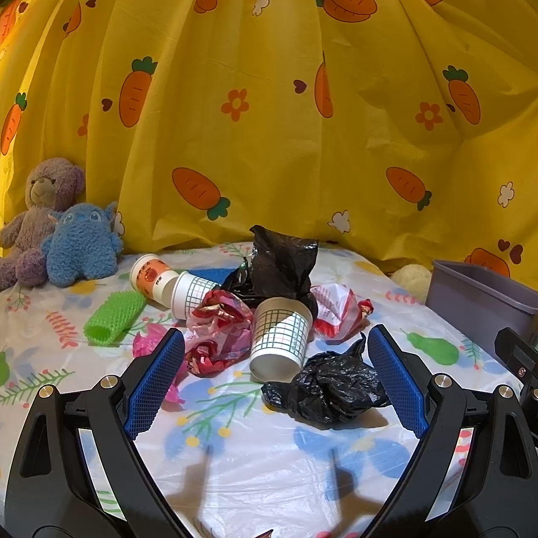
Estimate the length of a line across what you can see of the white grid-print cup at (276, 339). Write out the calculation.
Real size ≈ 5.5 cm
Endpoints: (252, 337), (306, 343)
Size in the image = √((306 - 252)² + (343 - 337)²) = 54 px
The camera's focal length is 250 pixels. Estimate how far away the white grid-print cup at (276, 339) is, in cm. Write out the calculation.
Distance from the camera = focal length · real size / size in the image = 250 · 5.5 / 54 = 25.5 cm
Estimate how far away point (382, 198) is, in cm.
63.3
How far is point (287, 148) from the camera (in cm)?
49.3
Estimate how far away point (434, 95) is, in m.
0.454
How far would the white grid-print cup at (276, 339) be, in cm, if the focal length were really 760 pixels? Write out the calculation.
Distance from the camera = focal length · real size / size in the image = 760 · 5.5 / 54 = 77.4 cm
